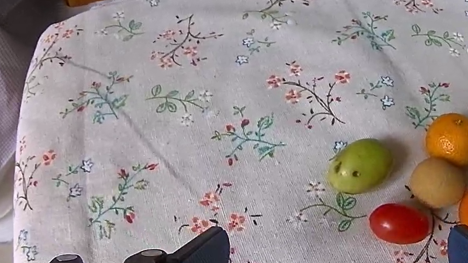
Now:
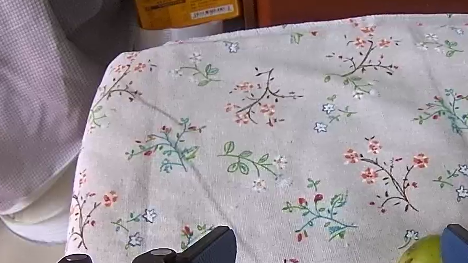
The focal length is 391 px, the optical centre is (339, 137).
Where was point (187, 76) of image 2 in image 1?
[113, 33]
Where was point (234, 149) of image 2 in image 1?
[161, 91]
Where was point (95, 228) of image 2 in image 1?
[37, 187]
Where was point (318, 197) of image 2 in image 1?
[245, 122]
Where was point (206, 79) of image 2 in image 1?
[130, 33]
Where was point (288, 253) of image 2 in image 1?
[221, 178]
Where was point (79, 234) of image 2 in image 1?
[23, 197]
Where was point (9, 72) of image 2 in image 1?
out of view
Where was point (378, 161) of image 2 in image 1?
[300, 82]
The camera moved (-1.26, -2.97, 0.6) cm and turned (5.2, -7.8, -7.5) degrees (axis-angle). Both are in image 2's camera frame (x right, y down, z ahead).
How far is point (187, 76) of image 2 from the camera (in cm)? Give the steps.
Match in image 1: (113, 33)
Lens distortion: too large to triangulate
Depth by eye: about 29.0 cm
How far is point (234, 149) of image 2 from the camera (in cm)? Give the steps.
Match in image 1: (161, 91)
Lens distortion: too large to triangulate
Depth by eye: about 25.4 cm
